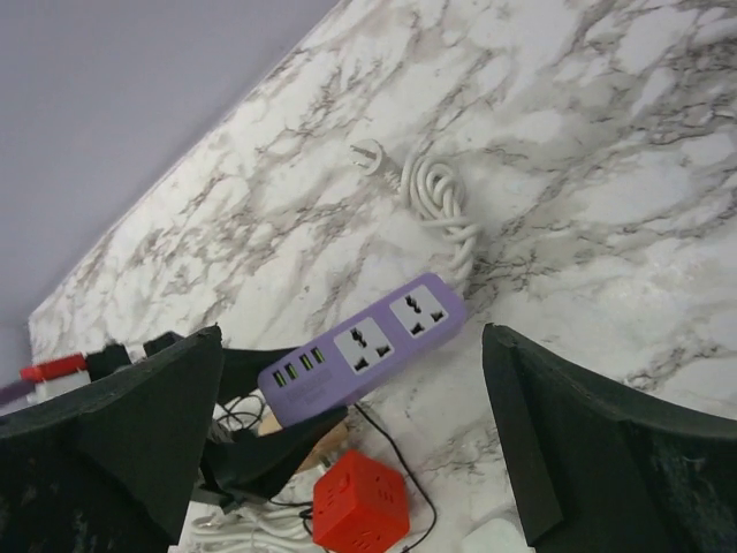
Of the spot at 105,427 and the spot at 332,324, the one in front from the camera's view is the spot at 105,427.
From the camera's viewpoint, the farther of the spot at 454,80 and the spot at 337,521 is the spot at 454,80.
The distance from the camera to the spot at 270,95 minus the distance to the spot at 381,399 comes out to 14.0 cm.
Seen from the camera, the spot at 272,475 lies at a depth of 29.0 cm.
